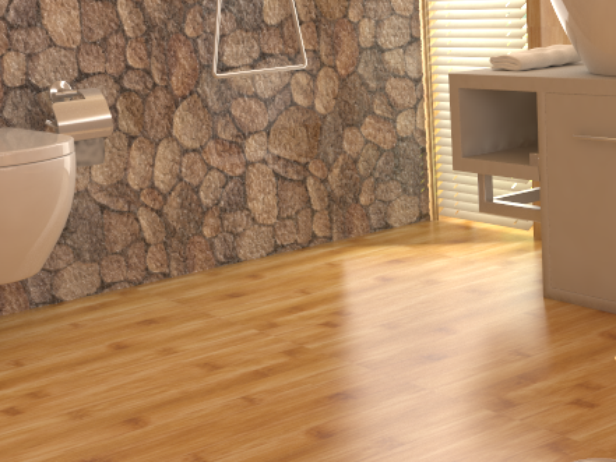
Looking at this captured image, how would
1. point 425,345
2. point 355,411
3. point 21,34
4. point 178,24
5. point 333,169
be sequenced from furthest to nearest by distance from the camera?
point 333,169 → point 178,24 → point 21,34 → point 425,345 → point 355,411

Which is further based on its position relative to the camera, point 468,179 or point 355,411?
point 468,179

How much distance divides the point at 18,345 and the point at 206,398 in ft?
2.33

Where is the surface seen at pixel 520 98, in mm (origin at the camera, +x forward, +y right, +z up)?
(3452, 595, 372)

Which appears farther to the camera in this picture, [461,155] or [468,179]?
[468,179]

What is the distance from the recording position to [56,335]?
316 cm

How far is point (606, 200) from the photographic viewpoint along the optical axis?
2.95 metres

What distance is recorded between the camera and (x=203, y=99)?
364 cm

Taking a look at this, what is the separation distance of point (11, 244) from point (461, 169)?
121cm

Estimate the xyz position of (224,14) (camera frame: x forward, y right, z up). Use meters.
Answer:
(3.65, -0.25, 0.64)

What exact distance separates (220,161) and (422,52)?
85 centimetres

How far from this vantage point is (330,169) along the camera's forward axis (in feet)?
12.9

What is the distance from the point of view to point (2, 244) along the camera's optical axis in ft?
9.47

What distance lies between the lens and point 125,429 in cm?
246

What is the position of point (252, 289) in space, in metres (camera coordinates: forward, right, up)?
(3.48, -0.16, -0.16)

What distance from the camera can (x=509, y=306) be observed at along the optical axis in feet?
10.3

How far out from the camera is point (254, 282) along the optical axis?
11.7 feet

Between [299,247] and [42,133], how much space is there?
3.52ft

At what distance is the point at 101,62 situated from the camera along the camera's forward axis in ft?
11.3

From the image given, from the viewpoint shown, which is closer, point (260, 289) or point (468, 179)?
point (260, 289)

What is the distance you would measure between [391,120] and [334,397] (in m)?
1.68

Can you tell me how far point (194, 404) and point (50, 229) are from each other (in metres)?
0.65

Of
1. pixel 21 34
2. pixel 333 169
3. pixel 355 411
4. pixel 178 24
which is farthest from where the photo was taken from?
pixel 333 169
